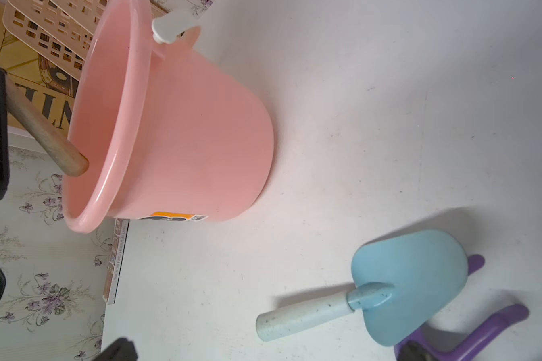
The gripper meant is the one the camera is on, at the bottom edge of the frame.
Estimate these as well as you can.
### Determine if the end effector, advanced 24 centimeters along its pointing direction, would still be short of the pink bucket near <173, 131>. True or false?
False

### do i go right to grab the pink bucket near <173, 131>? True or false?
False

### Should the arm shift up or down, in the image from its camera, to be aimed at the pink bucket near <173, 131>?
Up

